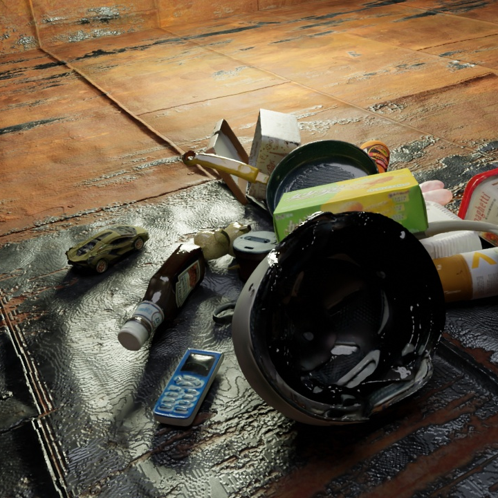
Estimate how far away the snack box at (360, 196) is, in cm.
94.5
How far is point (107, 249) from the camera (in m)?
1.06
